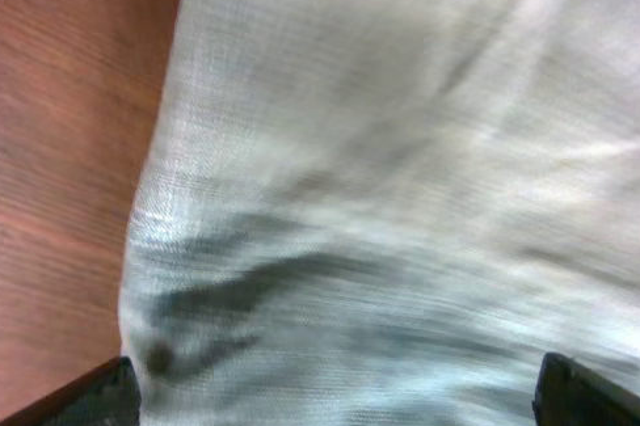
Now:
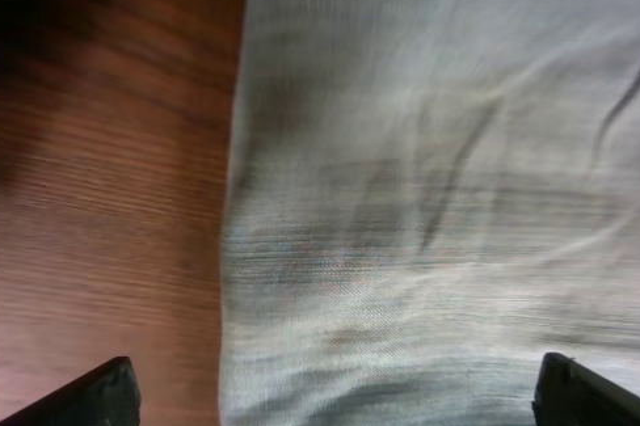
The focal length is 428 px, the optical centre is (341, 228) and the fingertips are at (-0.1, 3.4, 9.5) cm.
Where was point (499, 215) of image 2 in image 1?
[534, 86]
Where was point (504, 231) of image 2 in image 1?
[533, 108]
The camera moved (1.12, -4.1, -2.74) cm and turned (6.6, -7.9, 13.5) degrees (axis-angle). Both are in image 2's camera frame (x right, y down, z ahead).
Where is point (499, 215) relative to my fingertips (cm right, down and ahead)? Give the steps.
Same point in image 1: (534, 86)
Lens distortion: small
With the camera's turn undone = (534, 86) rotated by (-6.6, 7.9, -13.5) degrees = (565, 82)
Parallax in y = 82 - 215 = -133 px
Pixels from centre = 82 - 228 = -146 px
Depth = (focal length * move down - pixels from centre * move ahead) / parallax = (428 * (-4.1) - (-146) * (-2.74)) / (-133) = (-1754.8 - 400.04) / (-133) = -2154.84 / (-133) = 16.2 cm
Right of the camera = (x - centre x) * depth / focal length = (499 - 341) * 16.2 / 428 = 6.0 cm
Down from the camera = (y - centre y) * depth / focal length = (215 - 228) * 16.2 / 428 = -0.5 cm
Offset = (right, down, depth) - fingertips = (6.0, -0.5, 16.2) - (-0.1, 3.4, 9.5) = (6.1, -3.9, 6.7) cm
Would the fingertips close on that exact spot? no
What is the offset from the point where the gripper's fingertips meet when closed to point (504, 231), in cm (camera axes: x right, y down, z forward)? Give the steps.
Same point in image 1: (533, 108)
Lens distortion: small
With the camera's turn undone = (533, 108) rotated by (-6.6, 7.9, -13.5) degrees = (571, 103)
Parallax in y = 103 - 231 = -128 px
Pixels from centre = 103 - 228 = -125 px
Depth = (focal length * move down - pixels from centre * move ahead) / parallax = (428 * (-4.1) - (-125) * (-2.74)) / (-128) = (-1754.8 - 342.5) / (-128) = -2097.3 / (-128) = 16.4 cm
Right of the camera = (x - centre x) * depth / focal length = (504 - 341) * 16.4 / 428 = 6.2 cm
Down from the camera = (y - centre y) * depth / focal length = (231 - 228) * 16.4 / 428 = 0.1 cm
Offset = (right, down, depth) - fingertips = (6.2, 0.1, 16.4) - (-0.1, 3.4, 9.5) = (6.3, -3.3, 6.9) cm
Would the fingertips close on that exact spot? no
